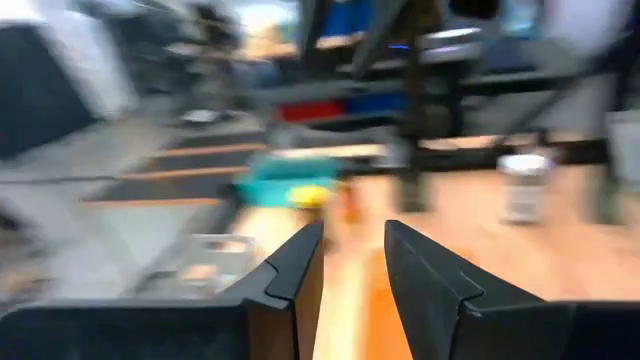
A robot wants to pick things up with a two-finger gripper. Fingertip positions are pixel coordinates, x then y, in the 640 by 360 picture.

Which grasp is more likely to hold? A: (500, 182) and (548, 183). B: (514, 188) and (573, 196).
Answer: A

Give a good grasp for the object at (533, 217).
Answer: [[498, 175], [552, 181]]

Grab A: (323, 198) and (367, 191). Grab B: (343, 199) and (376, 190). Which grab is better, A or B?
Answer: A

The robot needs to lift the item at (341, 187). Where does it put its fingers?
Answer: [[329, 198], [362, 190]]

